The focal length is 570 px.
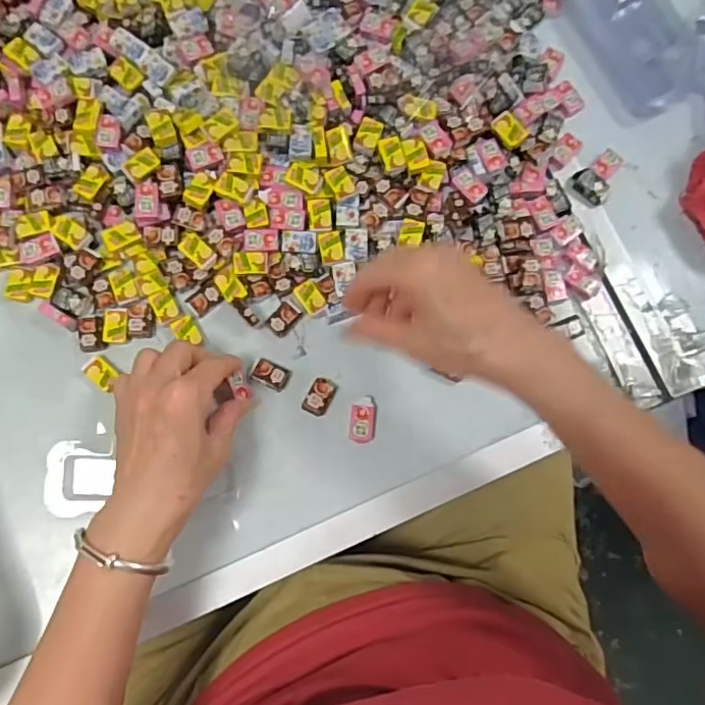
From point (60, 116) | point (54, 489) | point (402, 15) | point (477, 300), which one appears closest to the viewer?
point (477, 300)

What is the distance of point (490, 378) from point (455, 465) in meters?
0.128

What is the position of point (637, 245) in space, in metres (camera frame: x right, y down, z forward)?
(0.226, -0.084, 0.474)

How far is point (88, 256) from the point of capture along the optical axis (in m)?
0.427

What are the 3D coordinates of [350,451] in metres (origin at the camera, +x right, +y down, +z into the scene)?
(-0.002, 0.076, 0.430)

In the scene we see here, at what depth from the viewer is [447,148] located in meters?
0.461

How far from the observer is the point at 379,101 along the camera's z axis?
0.464 metres

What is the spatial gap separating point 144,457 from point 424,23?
1.315 feet

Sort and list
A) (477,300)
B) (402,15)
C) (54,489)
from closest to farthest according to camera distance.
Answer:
(477,300) < (54,489) < (402,15)

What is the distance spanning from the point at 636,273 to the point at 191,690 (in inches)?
18.39

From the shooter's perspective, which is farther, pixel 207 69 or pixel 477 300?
pixel 207 69

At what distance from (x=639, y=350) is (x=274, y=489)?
300 mm

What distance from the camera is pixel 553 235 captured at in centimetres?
46.5

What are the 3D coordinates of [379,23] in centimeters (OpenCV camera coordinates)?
(2.0, -26.1, 47.7)

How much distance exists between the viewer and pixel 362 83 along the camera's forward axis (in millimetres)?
464

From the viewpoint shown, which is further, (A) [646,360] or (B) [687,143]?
(B) [687,143]

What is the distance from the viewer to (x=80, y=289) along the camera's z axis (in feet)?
1.404

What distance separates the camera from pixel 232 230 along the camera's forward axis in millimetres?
440

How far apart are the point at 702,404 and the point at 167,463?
0.828m

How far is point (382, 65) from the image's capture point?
1.537 feet

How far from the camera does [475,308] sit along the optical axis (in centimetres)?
32.0

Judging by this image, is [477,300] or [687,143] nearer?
[477,300]

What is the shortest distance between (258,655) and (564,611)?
251 millimetres
